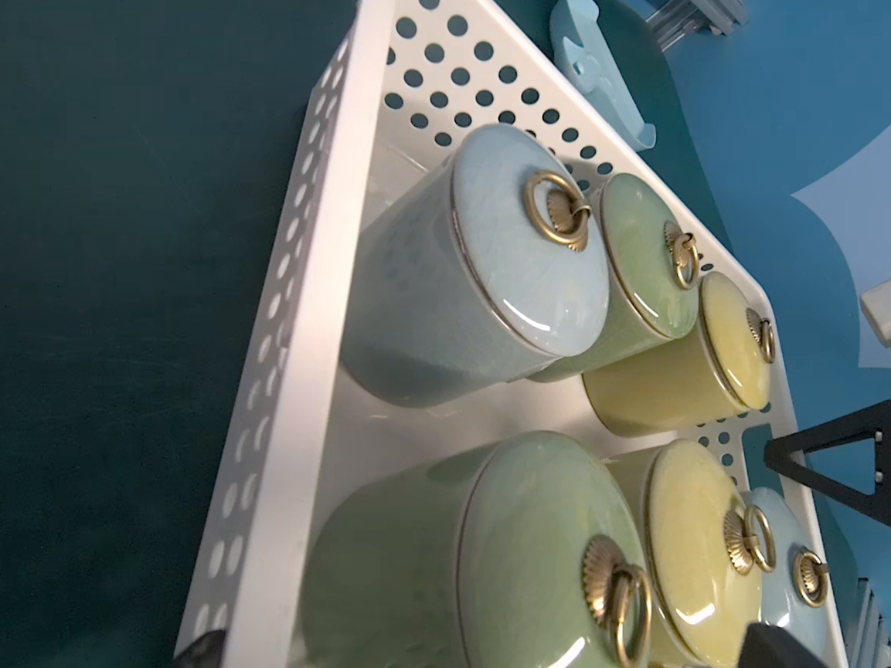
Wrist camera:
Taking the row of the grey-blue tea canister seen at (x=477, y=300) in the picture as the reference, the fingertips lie below it.
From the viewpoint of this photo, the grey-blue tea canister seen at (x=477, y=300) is 15.0 cm away.
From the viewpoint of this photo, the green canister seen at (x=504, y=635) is 11.7 cm away.
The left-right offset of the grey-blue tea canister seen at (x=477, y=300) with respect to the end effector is 0.7 cm left.
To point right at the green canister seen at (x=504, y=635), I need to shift 0.0 cm right and 2.0 cm down.
